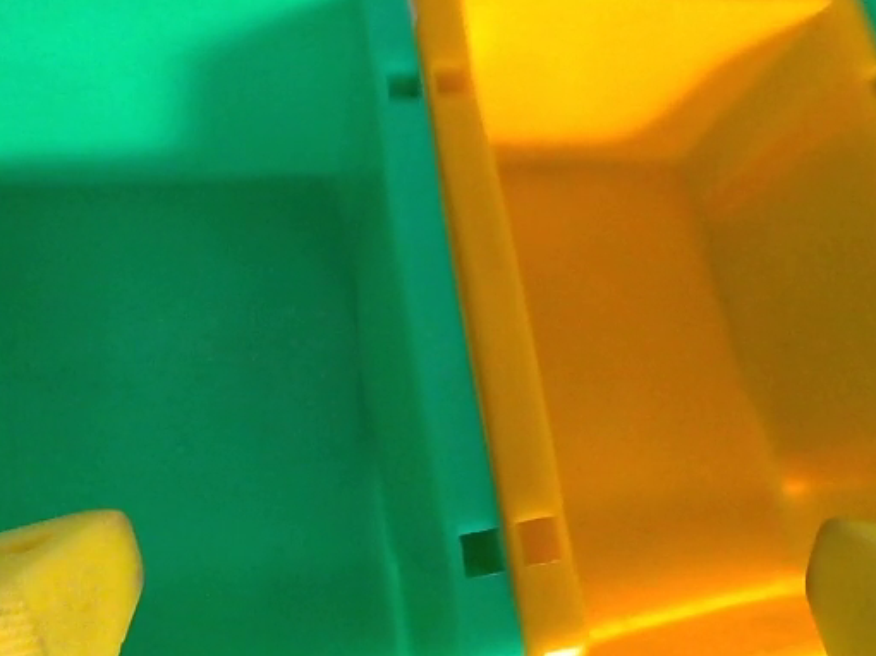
Does the ray from the fingers go within 4.4 cm of the green bin at 153,352? Reply YES or NO.
Answer:
NO
Along the approach direction, how far must the gripper still advance to reach the green bin at 153,352 in cm?
Answer:
8.8 cm
